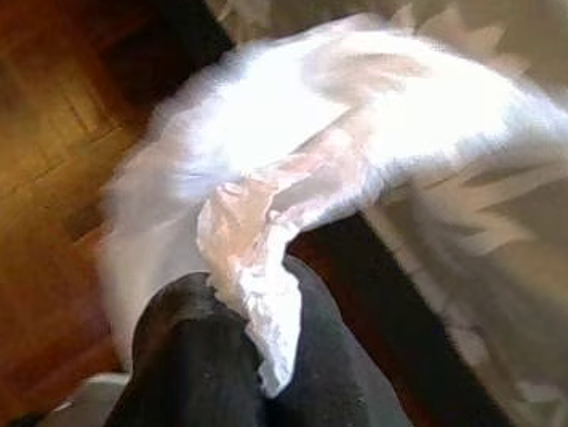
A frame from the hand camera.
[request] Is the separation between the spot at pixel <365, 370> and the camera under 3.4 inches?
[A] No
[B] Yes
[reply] B
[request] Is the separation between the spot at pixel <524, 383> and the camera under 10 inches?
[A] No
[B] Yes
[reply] A
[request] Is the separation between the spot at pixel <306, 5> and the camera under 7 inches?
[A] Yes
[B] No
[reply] B
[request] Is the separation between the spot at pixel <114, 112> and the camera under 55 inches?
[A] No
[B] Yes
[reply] B
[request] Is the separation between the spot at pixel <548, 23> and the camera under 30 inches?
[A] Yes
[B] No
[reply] A
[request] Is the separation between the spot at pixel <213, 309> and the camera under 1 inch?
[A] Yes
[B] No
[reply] B
